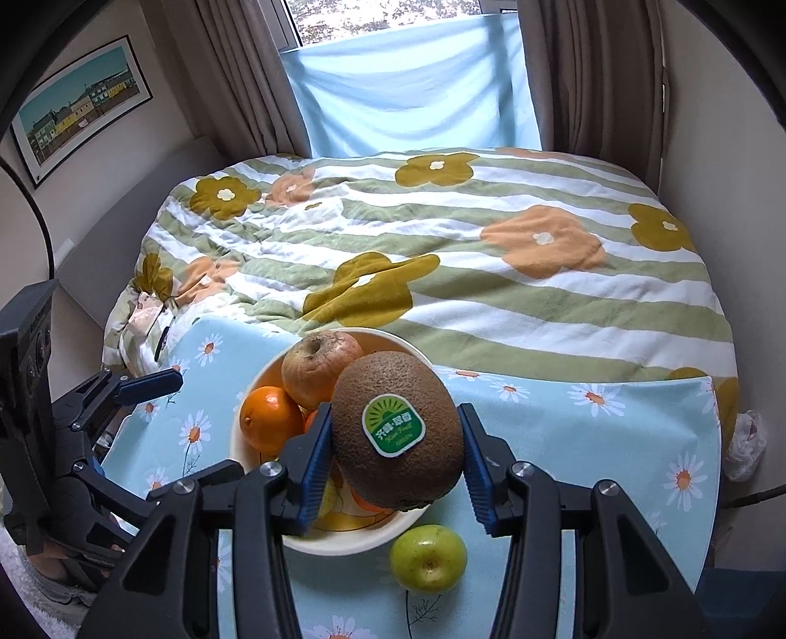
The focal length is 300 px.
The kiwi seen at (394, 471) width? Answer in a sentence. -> The breadth of the kiwi seen at (394, 471) is about 45 mm.
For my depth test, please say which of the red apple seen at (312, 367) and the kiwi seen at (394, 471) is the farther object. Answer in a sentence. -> Of the red apple seen at (312, 367) and the kiwi seen at (394, 471), the more remote from the camera is the red apple.
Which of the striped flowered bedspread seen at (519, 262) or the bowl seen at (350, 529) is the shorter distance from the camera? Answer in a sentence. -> From the camera's viewpoint, the closer of the striped flowered bedspread seen at (519, 262) and the bowl seen at (350, 529) is the bowl.
